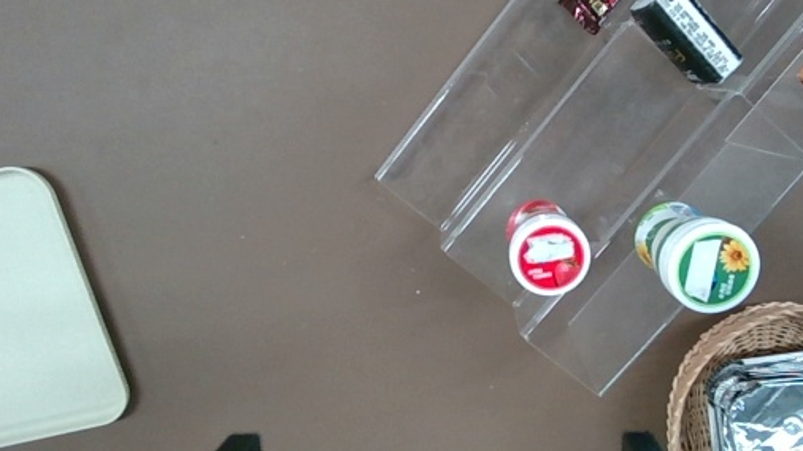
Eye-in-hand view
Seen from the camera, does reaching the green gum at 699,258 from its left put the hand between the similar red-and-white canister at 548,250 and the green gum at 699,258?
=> yes
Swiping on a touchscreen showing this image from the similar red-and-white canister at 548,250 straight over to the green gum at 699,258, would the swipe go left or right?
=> right
